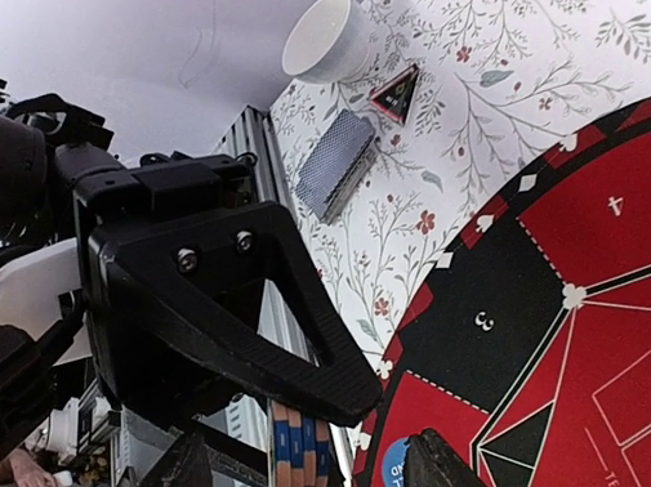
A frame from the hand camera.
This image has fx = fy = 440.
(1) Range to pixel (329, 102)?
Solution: 51.0 cm
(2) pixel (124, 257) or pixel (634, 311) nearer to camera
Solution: pixel (124, 257)
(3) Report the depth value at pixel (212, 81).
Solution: 64.3 cm
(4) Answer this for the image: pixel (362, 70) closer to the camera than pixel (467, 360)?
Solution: nope
